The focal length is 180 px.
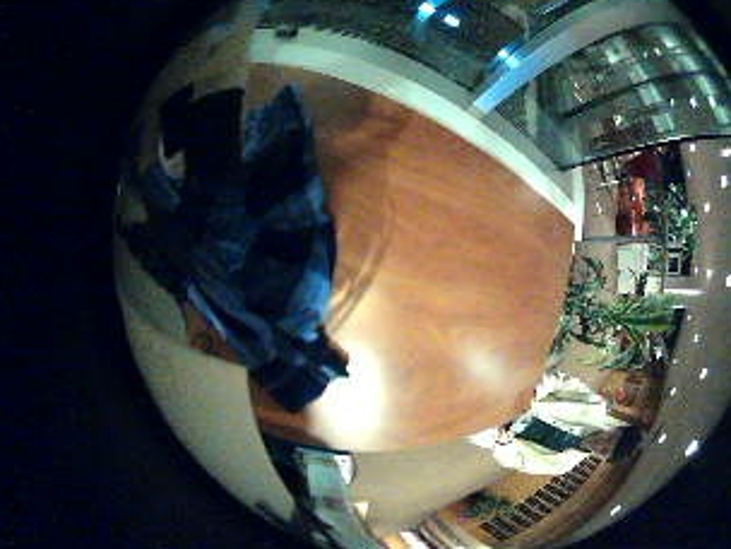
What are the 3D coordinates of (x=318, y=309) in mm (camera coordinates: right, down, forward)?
(-59, 43, 236)

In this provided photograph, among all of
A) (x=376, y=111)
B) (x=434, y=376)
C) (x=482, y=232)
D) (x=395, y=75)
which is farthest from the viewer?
(x=395, y=75)

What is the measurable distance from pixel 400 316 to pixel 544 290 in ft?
1.108

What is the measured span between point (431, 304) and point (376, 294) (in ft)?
0.269

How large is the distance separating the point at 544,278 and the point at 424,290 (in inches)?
11.74

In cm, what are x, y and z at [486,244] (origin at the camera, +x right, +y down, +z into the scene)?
(19.4, -4.4, 24.5)

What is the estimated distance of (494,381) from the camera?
0.293 meters

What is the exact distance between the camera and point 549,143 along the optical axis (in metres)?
0.444

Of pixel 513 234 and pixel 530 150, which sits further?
pixel 530 150

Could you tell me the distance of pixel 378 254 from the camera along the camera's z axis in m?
0.238

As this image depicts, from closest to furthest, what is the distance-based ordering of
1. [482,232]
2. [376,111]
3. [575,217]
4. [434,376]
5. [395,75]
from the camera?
[376,111] < [482,232] < [434,376] < [395,75] < [575,217]

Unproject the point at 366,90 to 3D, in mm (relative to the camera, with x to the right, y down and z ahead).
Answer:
(-28, -271, 196)

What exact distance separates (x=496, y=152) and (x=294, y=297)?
30.18 inches

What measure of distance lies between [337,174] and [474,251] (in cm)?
23.2

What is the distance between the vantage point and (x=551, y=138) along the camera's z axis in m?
0.439

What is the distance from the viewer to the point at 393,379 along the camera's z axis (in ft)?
0.884

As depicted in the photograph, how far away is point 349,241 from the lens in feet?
0.766

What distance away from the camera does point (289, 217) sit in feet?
0.705

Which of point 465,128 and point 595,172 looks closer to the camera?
point 465,128

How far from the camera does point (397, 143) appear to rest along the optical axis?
0.699ft

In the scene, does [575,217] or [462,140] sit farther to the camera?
[575,217]

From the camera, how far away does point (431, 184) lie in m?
0.225

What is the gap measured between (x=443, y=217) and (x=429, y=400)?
1.037ft
